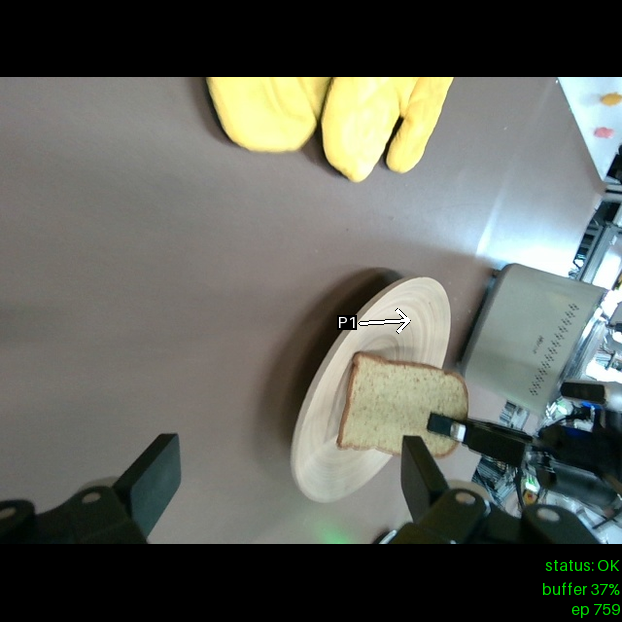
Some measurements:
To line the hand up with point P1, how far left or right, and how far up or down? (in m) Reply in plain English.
0.129m to the right and 0.027m up should do it.
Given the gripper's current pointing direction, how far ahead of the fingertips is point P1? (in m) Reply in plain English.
Looks like 0.314m.
